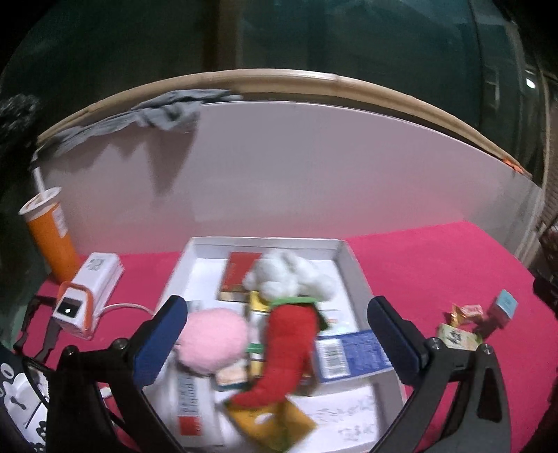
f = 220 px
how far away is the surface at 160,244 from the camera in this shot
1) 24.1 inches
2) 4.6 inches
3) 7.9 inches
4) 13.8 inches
4
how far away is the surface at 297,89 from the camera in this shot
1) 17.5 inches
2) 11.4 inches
2
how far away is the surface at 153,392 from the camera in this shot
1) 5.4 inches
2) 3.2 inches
1
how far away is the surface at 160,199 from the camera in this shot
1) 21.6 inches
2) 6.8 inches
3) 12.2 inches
3
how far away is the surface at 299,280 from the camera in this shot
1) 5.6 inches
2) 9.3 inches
2
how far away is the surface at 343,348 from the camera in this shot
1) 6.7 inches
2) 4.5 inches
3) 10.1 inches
1
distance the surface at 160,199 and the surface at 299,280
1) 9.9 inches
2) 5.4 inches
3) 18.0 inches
1
